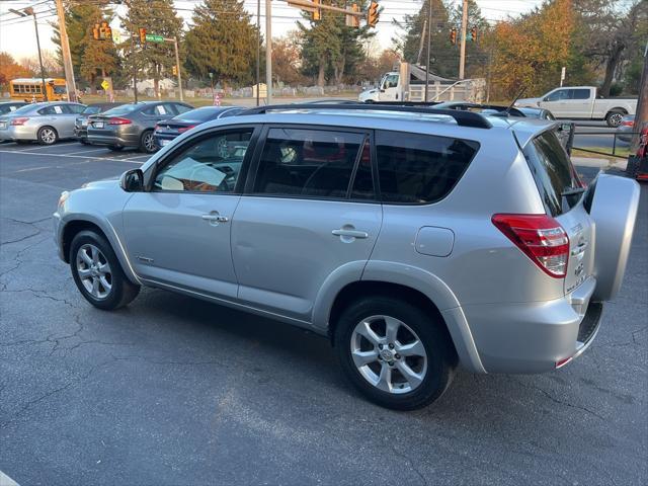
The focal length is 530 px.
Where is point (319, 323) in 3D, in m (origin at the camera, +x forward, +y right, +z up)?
(3.40, -0.03, -0.51)

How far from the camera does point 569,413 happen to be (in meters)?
3.23

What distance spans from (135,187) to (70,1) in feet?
137

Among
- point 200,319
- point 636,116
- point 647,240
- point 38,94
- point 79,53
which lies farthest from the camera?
point 79,53

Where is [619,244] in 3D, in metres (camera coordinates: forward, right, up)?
(3.25, 1.79, -0.01)

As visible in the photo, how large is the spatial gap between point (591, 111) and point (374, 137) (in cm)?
2822

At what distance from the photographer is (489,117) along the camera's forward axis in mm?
3230

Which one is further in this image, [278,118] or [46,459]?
[278,118]

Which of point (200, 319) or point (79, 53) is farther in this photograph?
point (79, 53)

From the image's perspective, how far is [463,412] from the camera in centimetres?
324

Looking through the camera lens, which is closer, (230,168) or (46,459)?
(46,459)

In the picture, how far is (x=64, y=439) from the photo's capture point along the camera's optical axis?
2945mm

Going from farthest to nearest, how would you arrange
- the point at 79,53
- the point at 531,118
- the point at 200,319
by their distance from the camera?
1. the point at 79,53
2. the point at 200,319
3. the point at 531,118

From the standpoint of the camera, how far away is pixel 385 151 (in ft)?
10.4

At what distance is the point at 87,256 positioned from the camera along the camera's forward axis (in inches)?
184

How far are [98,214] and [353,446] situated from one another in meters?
2.87

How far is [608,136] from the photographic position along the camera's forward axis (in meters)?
22.7

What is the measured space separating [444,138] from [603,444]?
1893 mm

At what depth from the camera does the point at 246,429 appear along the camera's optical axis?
3.04 metres

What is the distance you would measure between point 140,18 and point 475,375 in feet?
243

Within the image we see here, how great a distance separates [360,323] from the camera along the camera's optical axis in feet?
10.6

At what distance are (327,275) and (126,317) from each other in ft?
7.36

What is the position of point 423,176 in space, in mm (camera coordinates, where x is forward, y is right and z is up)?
(3012, 562, 373)
